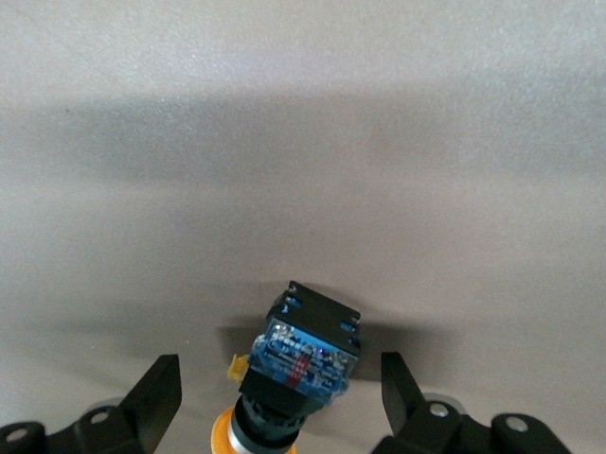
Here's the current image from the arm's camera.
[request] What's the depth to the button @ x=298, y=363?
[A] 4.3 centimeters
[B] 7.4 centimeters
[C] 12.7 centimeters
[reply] C
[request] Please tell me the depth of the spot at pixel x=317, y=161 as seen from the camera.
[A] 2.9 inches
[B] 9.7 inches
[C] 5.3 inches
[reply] C
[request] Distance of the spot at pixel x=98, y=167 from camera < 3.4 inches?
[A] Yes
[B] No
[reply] B
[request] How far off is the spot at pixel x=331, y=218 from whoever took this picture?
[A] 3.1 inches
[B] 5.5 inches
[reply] B
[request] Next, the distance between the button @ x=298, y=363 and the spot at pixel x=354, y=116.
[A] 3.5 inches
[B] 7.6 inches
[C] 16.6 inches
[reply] A
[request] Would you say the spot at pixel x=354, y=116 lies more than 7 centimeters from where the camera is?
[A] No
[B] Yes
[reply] B
